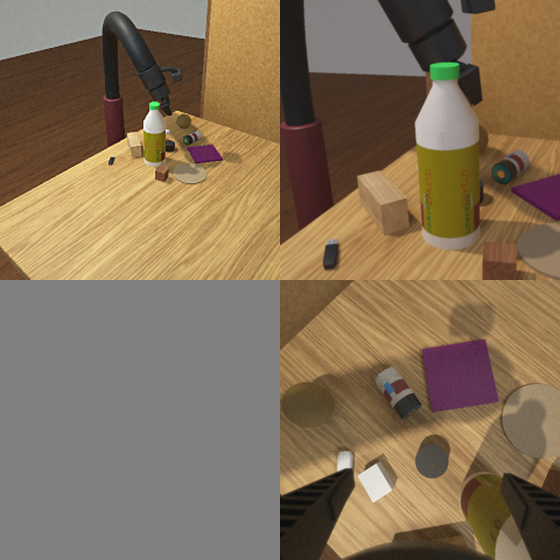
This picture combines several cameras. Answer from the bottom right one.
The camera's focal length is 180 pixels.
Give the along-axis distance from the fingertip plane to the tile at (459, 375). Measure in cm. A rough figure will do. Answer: Roughly 17 cm
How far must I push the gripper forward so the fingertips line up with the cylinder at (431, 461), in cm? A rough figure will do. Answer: Roughly 11 cm
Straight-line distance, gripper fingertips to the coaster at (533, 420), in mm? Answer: Roughly 210 mm
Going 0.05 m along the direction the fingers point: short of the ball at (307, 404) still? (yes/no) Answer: Yes
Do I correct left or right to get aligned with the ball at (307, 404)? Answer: Left
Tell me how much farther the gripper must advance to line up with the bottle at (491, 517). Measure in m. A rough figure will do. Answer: Roughly 0.02 m
